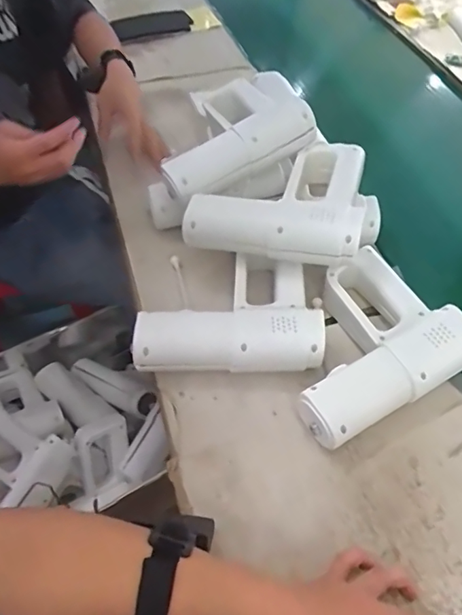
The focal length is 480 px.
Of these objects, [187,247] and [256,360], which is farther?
[187,247]

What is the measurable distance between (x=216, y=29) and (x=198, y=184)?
713mm

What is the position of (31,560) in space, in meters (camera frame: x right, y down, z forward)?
(-0.142, 0.180, 0.339)

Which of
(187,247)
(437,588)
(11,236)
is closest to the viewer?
(437,588)

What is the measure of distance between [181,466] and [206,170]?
1.206 ft

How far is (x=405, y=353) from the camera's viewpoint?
0.503 m

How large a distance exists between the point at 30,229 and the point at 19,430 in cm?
35.5

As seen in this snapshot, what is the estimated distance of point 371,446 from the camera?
0.501 m

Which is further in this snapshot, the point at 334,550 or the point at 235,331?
the point at 235,331

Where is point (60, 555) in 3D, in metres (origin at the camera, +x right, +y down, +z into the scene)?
(-0.124, 0.181, 0.348)

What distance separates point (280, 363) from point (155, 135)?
42.9 cm

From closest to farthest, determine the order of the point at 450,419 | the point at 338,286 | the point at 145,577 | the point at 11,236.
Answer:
the point at 145,577 → the point at 450,419 → the point at 338,286 → the point at 11,236

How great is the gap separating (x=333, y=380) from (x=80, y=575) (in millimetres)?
290

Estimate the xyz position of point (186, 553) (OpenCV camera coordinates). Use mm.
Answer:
(-35, 192, 371)

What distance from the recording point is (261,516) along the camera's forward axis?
46.0 cm

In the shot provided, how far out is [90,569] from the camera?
1.146 feet

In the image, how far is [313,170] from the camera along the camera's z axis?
25.27 inches

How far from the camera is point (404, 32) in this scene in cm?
115.0

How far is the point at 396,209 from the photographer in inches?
51.40

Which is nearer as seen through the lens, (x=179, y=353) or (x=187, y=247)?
(x=179, y=353)

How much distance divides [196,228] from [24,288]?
0.520 metres

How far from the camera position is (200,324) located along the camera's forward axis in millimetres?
527

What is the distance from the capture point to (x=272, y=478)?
0.483 m
